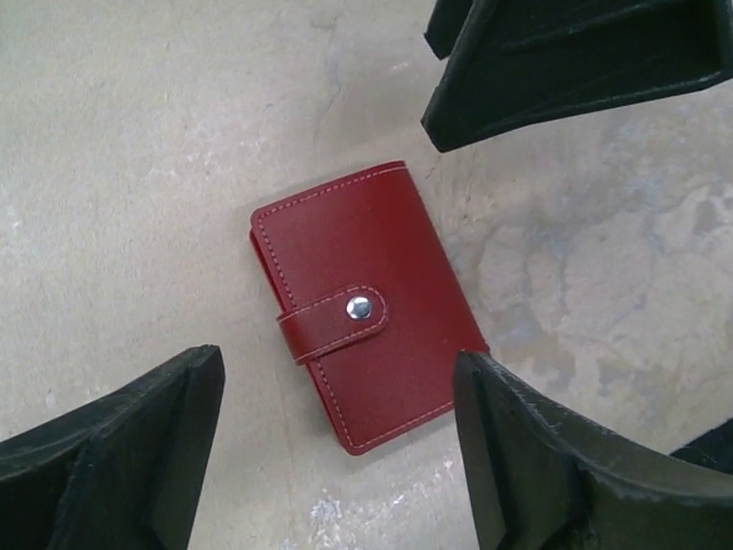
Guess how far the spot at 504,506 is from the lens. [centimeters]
9.8 centimeters
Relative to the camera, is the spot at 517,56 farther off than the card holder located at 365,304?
no
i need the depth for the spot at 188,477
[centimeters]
12.0 centimeters
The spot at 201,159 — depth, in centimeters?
23.5 centimeters
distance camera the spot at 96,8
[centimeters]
23.6 centimeters
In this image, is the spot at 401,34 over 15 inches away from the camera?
no
